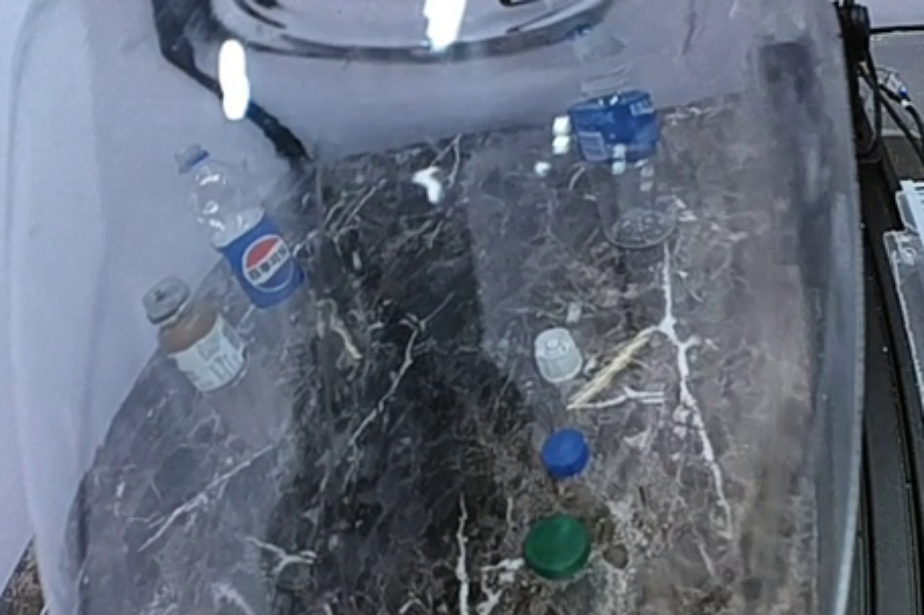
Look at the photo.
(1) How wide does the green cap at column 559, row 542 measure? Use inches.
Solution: Maybe 1.3 in.
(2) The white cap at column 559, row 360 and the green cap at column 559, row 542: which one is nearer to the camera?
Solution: The green cap is closer.
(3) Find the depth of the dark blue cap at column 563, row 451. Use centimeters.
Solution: Depth: 37.7 cm.
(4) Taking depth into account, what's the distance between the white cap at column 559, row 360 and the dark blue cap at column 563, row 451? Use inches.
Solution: Estimated: 2.4 in.
